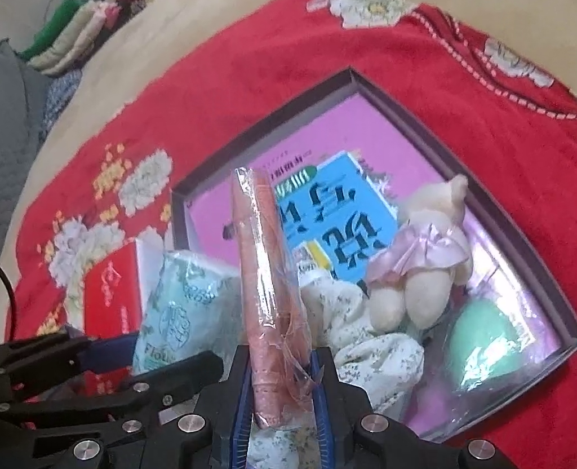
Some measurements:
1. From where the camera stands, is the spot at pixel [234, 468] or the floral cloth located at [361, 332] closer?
That's the spot at pixel [234, 468].
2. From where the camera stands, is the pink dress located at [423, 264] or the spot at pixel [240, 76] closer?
That's the pink dress located at [423, 264].
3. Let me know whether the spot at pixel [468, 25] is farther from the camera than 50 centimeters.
no
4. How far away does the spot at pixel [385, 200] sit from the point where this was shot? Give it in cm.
25.6 centimeters or so.
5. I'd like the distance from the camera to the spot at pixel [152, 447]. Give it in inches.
Its depth is about 2.5 inches.
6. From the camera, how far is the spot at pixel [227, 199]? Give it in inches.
13.4 inches.
